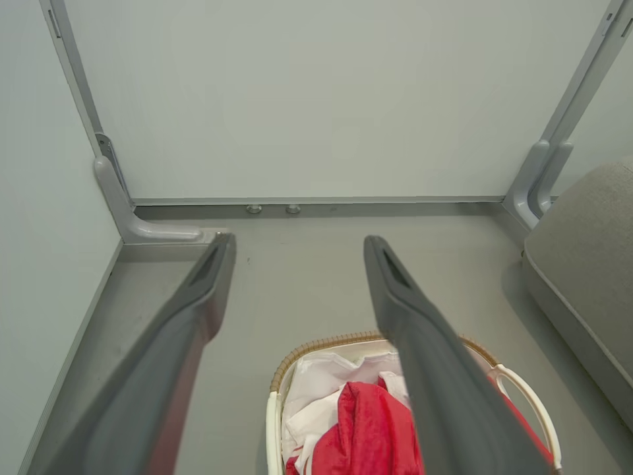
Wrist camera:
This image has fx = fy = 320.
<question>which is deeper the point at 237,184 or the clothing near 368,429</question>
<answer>The point at 237,184.</answer>
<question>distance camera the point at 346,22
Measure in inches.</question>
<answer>21.2 inches.</answer>
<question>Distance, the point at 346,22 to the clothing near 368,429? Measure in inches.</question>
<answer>23.5 inches.</answer>
